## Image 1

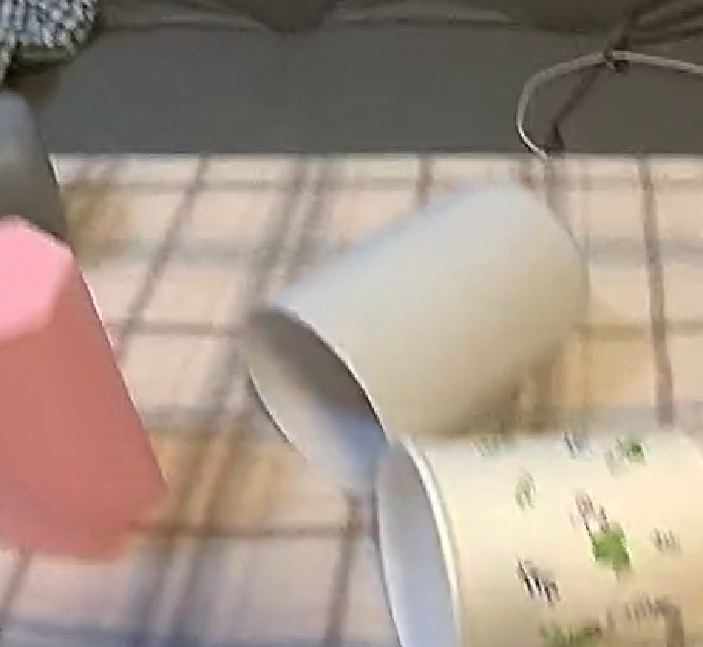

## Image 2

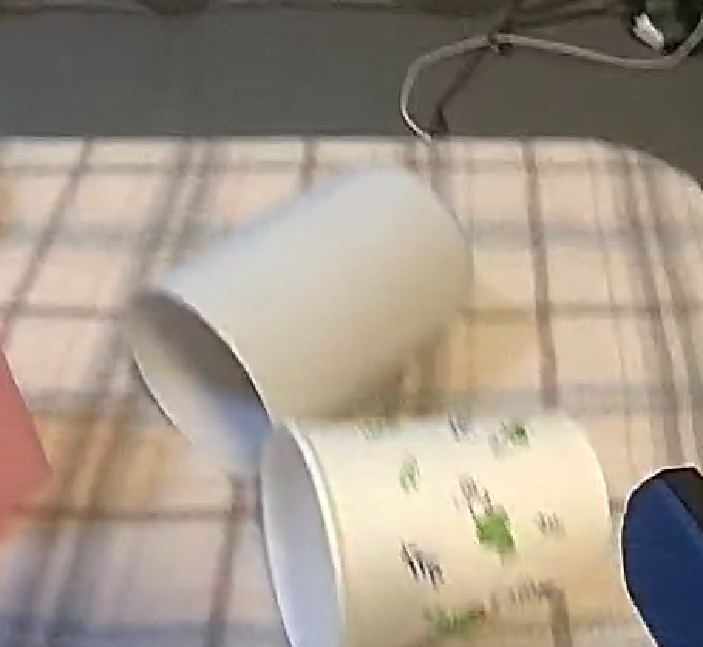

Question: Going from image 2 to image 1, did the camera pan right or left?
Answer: Left

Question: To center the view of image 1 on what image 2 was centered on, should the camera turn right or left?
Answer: Right

